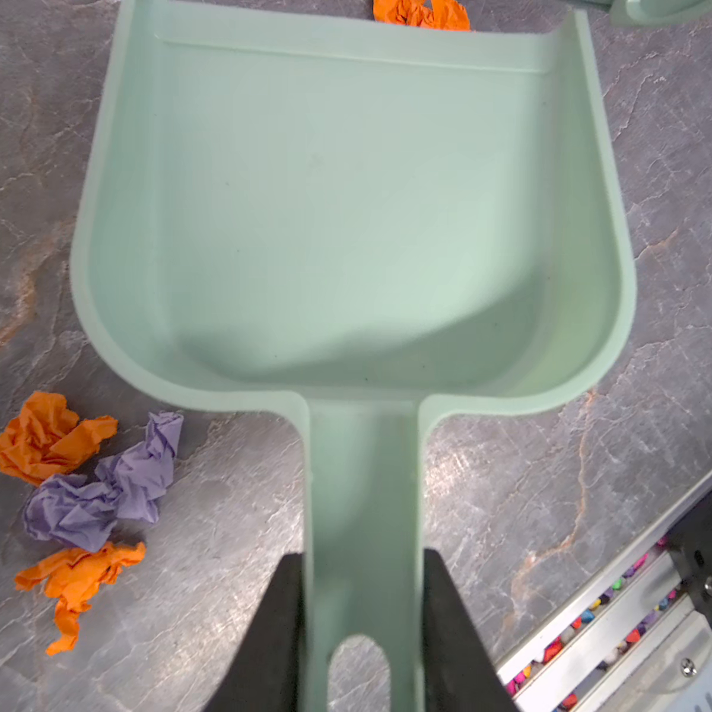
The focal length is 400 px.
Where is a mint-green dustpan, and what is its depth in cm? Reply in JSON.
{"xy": [353, 203], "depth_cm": 12.8}
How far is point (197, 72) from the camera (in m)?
0.13
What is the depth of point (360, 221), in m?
0.13
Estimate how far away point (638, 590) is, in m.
0.25
